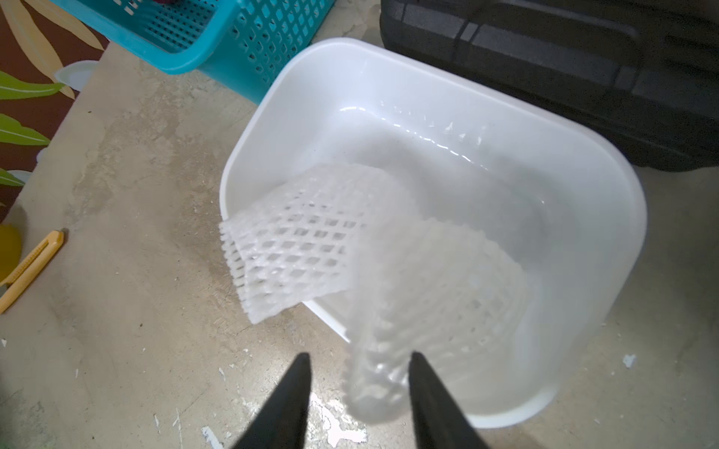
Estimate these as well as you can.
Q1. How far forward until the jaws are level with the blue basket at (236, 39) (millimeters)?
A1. Approx. 167 millimeters.

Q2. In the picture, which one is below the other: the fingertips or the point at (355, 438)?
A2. The point at (355, 438) appears below the fingertips in the picture.

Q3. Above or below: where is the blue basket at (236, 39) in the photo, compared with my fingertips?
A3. The blue basket at (236, 39) appears above the fingertips in the photo.

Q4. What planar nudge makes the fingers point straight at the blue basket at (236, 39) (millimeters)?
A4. 95 millimeters left and 119 millimeters up, then it's aligned.

